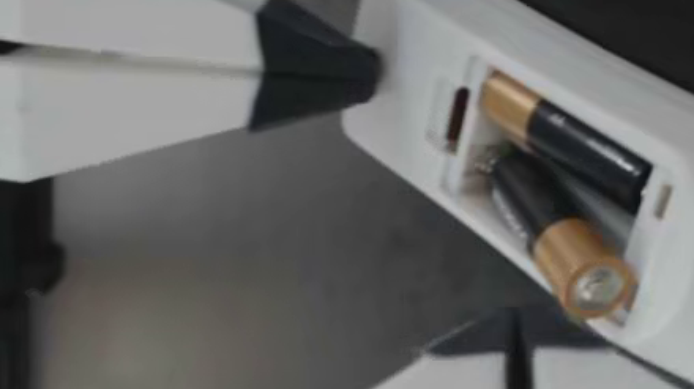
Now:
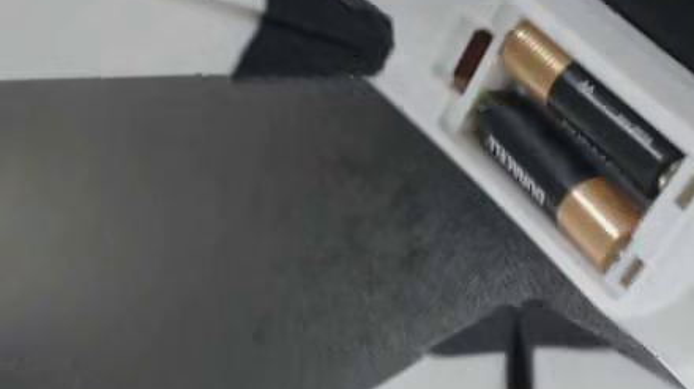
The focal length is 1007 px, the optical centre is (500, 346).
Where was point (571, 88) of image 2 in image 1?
[546, 123]
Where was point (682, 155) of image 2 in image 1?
[650, 166]
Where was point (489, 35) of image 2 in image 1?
[466, 91]
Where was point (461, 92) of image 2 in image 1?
[454, 152]
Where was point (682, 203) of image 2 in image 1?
[659, 215]
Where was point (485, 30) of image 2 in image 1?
[463, 89]
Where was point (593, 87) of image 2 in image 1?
[563, 118]
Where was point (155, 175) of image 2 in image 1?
[255, 292]
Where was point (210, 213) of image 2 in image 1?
[301, 317]
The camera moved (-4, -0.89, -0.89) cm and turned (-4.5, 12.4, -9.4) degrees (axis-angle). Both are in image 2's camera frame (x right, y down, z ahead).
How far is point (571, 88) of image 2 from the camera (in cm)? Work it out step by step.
In image 1: (546, 123)
Lens distortion: small
Without the rotation = (546, 123) rotated by (4.5, -12.4, 9.4) degrees = (370, 29)
Parallax in x = 370 - 571 = -201 px
Pixels from centre = 370 - 500 = -130 px
Depth = (focal length × move right - pixels from centre × move ahead) / parallax = (1007 × (-4) - (-130) × (-0.89)) / (-201) = (-4028 - 115.7) / (-201) = -4143.7 / (-201) = 20.6 cm
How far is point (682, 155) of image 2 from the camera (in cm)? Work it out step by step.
In image 1: (650, 166)
Lens distortion: small
Without the rotation = (650, 166) rotated by (4.5, -12.4, 9.4) degrees = (466, 95)
Parallax in x = 466 - 682 = -216 px
Pixels from centre = 466 - 500 = -34 px
Depth = (focal length × move right - pixels from centre × move ahead) / parallax = (1007 × (-4) - (-34) × (-0.89)) / (-216) = (-4028 - 30.26) / (-216) = -4058.26 / (-216) = 18.8 cm
